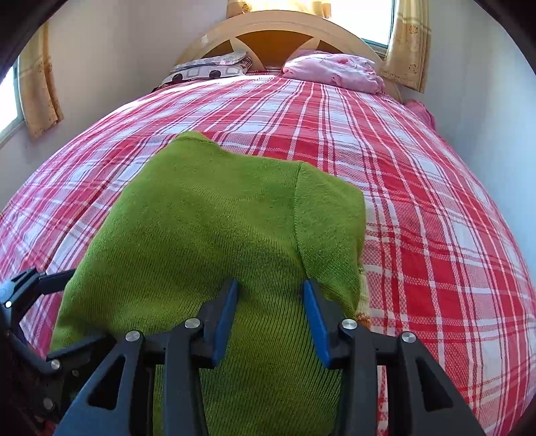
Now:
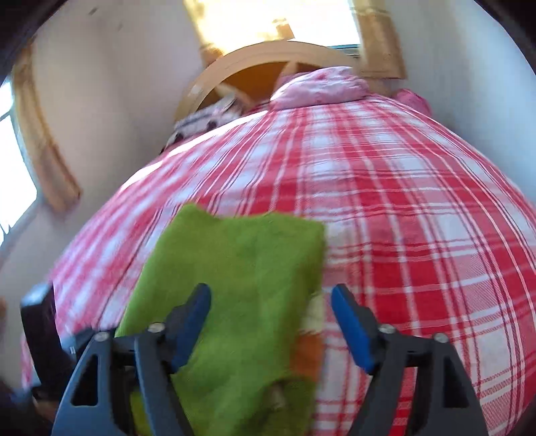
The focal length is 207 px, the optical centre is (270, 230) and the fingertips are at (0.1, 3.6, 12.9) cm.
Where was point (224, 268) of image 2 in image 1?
[240, 213]
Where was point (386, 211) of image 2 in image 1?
[412, 201]
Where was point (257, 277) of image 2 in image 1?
[293, 234]
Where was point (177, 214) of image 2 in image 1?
[170, 143]
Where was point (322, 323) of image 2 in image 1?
[369, 304]
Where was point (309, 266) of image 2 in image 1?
[358, 234]
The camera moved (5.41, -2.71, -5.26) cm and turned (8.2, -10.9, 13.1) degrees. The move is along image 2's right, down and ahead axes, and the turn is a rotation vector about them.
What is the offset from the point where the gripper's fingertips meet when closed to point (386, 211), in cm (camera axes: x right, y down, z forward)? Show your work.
Same point in image 1: (412, 201)
Lens distortion: too large to triangulate
Estimated depth ≈ 23.6 cm
Right of the camera ≈ 15.1 cm
Down from the camera ≈ -2.5 cm
From the fingertips = (right, down, depth) − fingertips = (15.1, -2.5, 23.6) − (0.1, 3.6, 12.9) = (15.0, -6.1, 10.7) cm
Between the fingers? no
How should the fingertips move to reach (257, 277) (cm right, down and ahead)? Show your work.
Same point in image 1: (293, 234)
Lens distortion: small
Without the rotation = (293, 234) rotated by (-8.2, 10.9, -13.1) degrees = (338, 254)
Shift in x = 338 − 257 = 81 px
Pixels from centre = 338 − 270 = 68 px
Depth = (focal length × move right − pixels from centre × move ahead) / shift = (207 × 5.41 − 68 × (-5.26)) / 81 = (1119.87 − (-357.68)) / 81 = 1477.55 / 81 = 18.2 cm
Right of the camera = (x − centre x) × depth / focal length = (257 − 270) × 18.2 / 207 = -1.1 cm
Down from the camera = (y − centre y) × depth / focal length = (277 − 230) × 18.2 / 207 = 4.1 cm
From the fingertips = (right, down, depth) − fingertips = (-1.1, 4.1, 18.2) − (0.1, 3.6, 12.9) = (-1.2, 0.5, 5.3) cm
Between the fingers? no
